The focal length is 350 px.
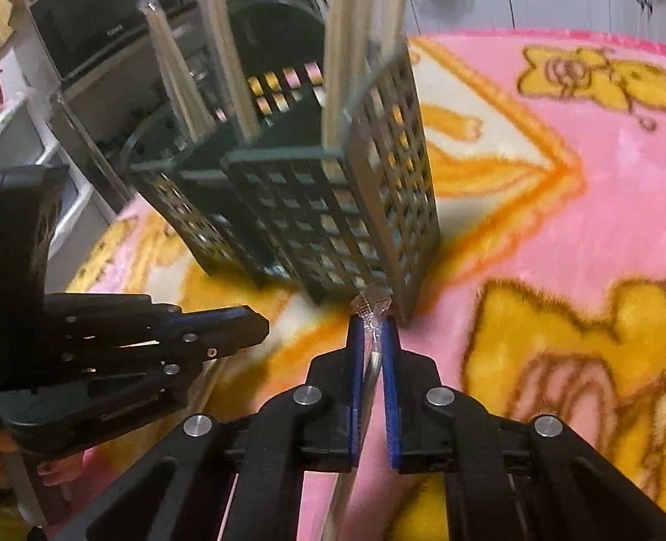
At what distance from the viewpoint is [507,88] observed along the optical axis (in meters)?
0.287

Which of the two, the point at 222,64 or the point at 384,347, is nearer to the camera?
the point at 384,347

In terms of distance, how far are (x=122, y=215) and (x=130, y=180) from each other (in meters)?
0.279

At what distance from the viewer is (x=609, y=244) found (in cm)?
15.6

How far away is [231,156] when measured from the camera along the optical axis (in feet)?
0.458

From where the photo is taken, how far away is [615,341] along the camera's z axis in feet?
0.418

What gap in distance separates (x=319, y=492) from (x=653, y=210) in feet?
0.839

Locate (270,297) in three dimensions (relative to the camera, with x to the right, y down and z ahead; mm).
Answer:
(-42, 18, 233)

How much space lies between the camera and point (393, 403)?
0.080 meters

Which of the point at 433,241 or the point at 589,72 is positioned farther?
the point at 589,72

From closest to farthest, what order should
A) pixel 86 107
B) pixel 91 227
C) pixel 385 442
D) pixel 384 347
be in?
pixel 384 347 → pixel 385 442 → pixel 91 227 → pixel 86 107

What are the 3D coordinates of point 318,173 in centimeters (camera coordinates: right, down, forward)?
(-0.6, -3.5, 12.4)

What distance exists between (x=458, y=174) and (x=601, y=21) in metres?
1.329

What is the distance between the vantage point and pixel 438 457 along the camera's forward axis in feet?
0.217

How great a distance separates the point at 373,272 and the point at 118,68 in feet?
4.526

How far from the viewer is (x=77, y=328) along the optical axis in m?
0.141

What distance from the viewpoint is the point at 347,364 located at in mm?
94
